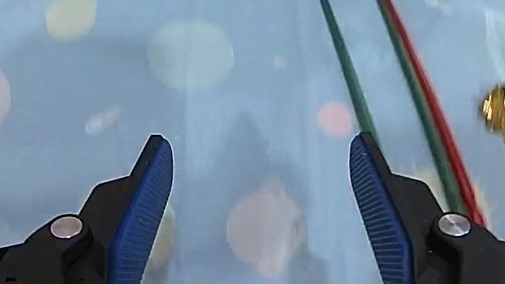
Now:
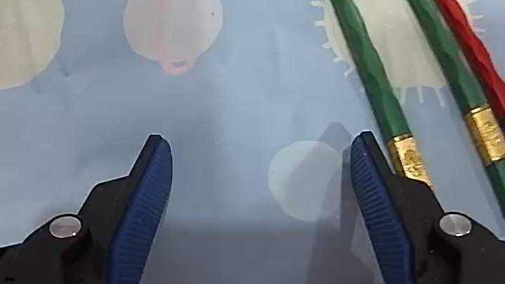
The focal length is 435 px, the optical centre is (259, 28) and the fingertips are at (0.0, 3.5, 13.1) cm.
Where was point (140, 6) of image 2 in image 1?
[240, 221]
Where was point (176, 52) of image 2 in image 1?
[269, 260]
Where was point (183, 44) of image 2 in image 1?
[275, 253]
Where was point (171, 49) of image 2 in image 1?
[266, 256]
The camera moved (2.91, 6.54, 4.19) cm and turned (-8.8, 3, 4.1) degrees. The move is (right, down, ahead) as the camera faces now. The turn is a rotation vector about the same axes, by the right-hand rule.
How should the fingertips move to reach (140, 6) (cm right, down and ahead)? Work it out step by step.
Match in image 1: (240, 221)
Lens distortion: too large to triangulate
Depth ≈ 15.3 cm
Right of the camera = (x - centre x) × depth / focal length = (140 - 259) × 15.3 / 435 = -4.2 cm
Down from the camera = (y - centre y) × depth / focal length = (6 - 28) × 15.3 / 435 = -0.8 cm
Offset = (right, down, depth) - fingertips = (-4.2, -0.8, 15.3) - (0.0, 3.5, 13.1) = (-4.2, -4.3, 2.2) cm
Would the fingertips close on that exact spot? no
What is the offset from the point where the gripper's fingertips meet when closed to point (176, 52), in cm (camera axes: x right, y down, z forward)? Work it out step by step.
Match in image 1: (269, 260)
Lens distortion: too large to triangulate
Depth ≈ 14.4 cm
Right of the camera = (x - centre x) × depth / focal length = (176 - 259) × 14.4 / 435 = -2.7 cm
Down from the camera = (y - centre y) × depth / focal length = (52 - 28) × 14.4 / 435 = 0.8 cm
Offset = (right, down, depth) - fingertips = (-2.7, 0.8, 14.4) - (0.0, 3.5, 13.1) = (-2.7, -2.7, 1.3) cm
Would the fingertips close on that exact spot? no
